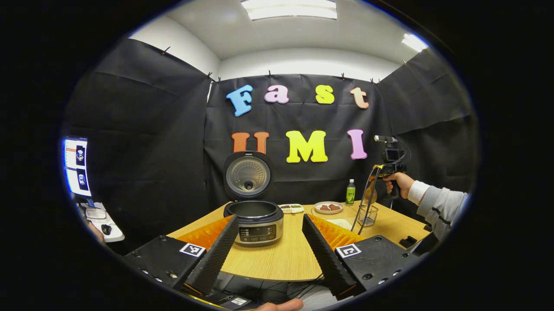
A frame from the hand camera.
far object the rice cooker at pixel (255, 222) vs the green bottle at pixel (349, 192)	The green bottle
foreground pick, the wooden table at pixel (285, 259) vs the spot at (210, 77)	The wooden table at pixel (285, 259)
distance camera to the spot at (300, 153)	113.9 centimeters
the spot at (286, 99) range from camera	117.8 centimeters
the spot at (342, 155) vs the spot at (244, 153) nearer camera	The spot at (244, 153)
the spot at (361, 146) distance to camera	104.4 centimeters
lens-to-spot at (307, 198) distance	108.0 centimeters
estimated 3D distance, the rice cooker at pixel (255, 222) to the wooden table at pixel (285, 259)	18.2 centimeters
